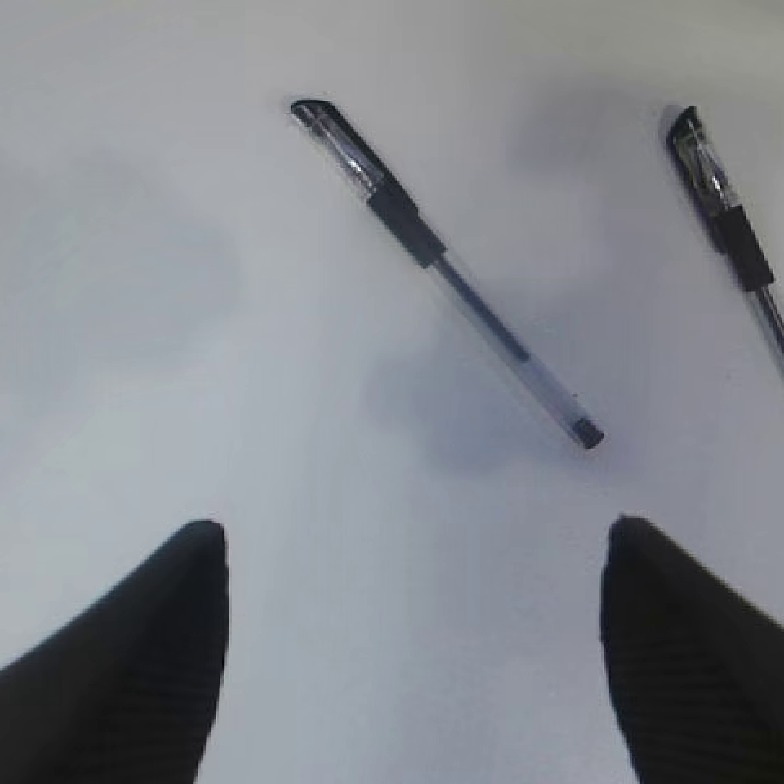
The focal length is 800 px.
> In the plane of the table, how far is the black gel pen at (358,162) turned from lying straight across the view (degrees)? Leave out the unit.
49
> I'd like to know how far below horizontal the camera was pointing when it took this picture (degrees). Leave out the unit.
81
